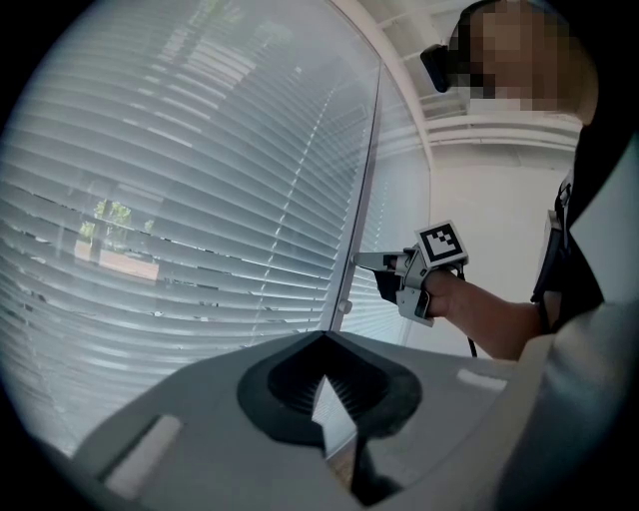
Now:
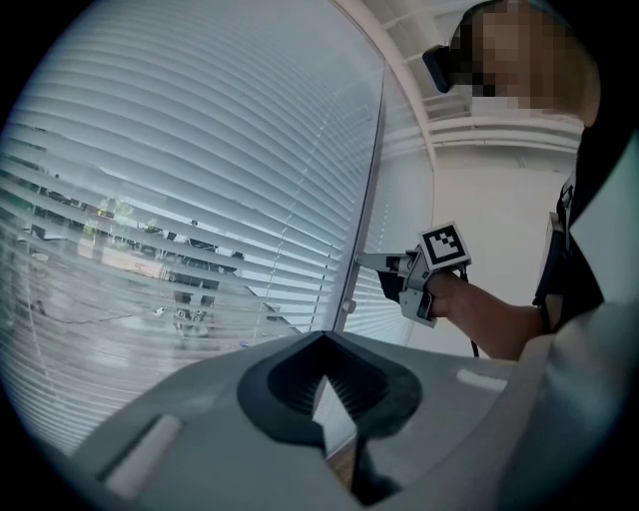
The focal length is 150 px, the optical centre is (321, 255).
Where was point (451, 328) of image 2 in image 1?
[450, 327]
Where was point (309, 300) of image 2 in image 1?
[305, 299]
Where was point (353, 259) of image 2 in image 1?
[349, 259]
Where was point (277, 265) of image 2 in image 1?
[272, 265]
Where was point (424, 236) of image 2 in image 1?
[422, 234]
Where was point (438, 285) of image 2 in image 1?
[436, 284]
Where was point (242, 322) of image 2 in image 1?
[239, 322]
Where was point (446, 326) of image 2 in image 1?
[444, 325]
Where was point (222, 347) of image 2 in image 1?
[220, 347]
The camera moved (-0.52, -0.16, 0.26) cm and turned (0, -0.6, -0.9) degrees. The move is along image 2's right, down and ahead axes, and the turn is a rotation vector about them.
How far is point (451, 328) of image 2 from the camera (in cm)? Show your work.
In image 1: (450, 327)
Lens distortion: too large to triangulate
Depth by eye: about 94.4 cm
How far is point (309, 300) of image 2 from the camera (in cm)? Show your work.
In image 1: (305, 299)
Lens distortion: small
With the camera's turn undone = (305, 299) rotated by (0, 0.6, 0.9) degrees = (306, 299)
Parallax in x = 306 - 309 = -3 px, too small to triangulate
Depth by eye: about 28.6 cm
